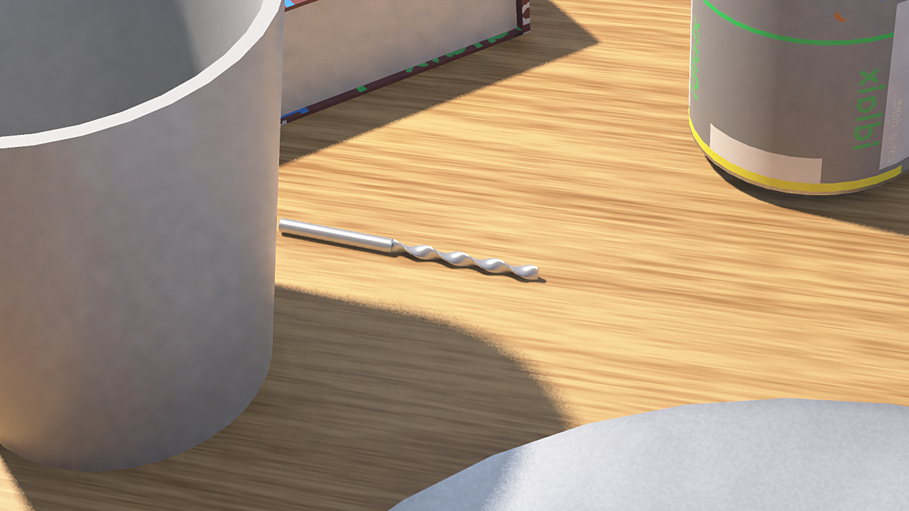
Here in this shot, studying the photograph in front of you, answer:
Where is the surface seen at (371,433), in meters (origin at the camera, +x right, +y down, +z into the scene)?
(-0.016, 0.033, 0.348)

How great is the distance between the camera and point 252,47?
11.75 inches

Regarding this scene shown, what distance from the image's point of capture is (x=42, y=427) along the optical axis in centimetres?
33.6

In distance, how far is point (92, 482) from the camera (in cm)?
34.3

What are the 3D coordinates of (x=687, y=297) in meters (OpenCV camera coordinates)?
(0.046, 0.008, 0.372)

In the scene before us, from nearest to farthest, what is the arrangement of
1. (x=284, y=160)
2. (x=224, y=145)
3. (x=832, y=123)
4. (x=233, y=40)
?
(x=224, y=145) → (x=233, y=40) → (x=832, y=123) → (x=284, y=160)

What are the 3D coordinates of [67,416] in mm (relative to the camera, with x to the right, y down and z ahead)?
(-69, 29, 333)

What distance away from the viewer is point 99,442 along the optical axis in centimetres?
33.8

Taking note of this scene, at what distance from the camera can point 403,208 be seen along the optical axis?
399 millimetres

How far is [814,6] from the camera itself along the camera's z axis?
1.176ft

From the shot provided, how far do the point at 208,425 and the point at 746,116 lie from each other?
126 millimetres

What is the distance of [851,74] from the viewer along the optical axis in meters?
0.368

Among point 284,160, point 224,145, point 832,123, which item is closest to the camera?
point 224,145

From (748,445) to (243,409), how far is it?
97 mm

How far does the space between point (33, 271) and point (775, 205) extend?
163 millimetres

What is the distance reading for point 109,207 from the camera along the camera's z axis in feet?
0.969

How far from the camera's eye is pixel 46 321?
312 mm

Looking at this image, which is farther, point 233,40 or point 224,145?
point 233,40

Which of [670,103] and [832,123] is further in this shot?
[670,103]

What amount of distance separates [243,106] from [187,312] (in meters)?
0.041

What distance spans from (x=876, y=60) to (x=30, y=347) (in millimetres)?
171

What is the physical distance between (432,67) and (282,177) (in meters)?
0.051
